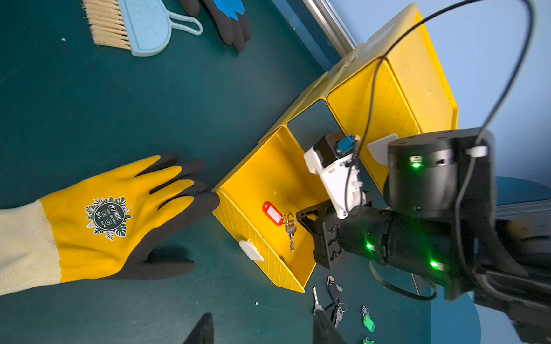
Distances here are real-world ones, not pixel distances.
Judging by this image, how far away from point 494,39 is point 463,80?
8.3 centimetres

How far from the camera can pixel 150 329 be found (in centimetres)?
21.8

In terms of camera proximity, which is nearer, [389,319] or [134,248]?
[134,248]

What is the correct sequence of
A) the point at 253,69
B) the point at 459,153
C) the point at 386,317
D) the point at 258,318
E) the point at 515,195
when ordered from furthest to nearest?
the point at 515,195
the point at 386,317
the point at 253,69
the point at 258,318
the point at 459,153

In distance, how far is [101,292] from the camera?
0.661ft

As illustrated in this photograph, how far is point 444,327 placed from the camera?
64.9 cm

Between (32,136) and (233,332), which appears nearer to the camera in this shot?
(32,136)

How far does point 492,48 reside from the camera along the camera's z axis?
503 millimetres

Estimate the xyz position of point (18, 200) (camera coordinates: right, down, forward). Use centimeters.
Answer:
(-24.0, 2.4, 18.3)

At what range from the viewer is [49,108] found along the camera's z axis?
214mm

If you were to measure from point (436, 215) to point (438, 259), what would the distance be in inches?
1.30

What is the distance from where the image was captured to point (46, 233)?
17.3cm

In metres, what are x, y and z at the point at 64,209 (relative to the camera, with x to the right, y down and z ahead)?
(-0.195, 0.032, 0.183)

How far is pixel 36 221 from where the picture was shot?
17.1 cm

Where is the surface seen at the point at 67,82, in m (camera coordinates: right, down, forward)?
(-0.229, -0.092, 0.229)

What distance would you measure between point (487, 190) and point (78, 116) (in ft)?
1.218

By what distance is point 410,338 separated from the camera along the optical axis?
547 millimetres

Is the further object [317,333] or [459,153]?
[459,153]

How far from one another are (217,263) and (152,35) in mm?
306

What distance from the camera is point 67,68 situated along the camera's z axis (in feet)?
0.764

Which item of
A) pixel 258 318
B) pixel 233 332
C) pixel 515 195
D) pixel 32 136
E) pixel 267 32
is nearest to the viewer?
pixel 32 136

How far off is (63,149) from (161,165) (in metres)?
0.094

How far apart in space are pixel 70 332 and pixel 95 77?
25.5 cm
